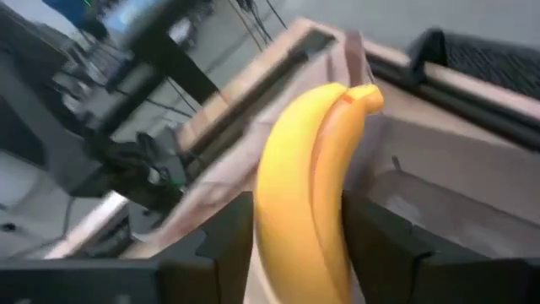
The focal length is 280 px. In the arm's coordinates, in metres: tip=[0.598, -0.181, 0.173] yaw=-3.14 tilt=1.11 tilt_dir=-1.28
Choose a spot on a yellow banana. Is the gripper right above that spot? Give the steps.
Yellow banana: pixel (313, 194)
Going straight down, the gripper lands at: (297, 201)
Error right in the image ≈ 0.011 m
Error up in the image ≈ -0.006 m (measured parallel to the ground, though from here the point appears above the landing spot)
Image right, in the arm's axes = (cos(yaw), sin(yaw)) = (cos(-3.14), sin(-3.14)) = (-1.000, -0.002)
Image up, in the arm's axes = (-sin(yaw), cos(yaw)) = (0.002, -1.000)
Move = error right × image right + error up × image up = 0.011 × (-1.000, -0.002) + (-0.006) × (0.002, -1.000) = (-0.011, 0.006) m
New position = tip + move = (0.598, -0.181) + (-0.011, 0.006) = (0.587, -0.175) m
Length of the move = √((-0.011)² + 0.006²) = 0.013 m
Lined up (within 0.02 m)? 0.013 < 0.02, so yes
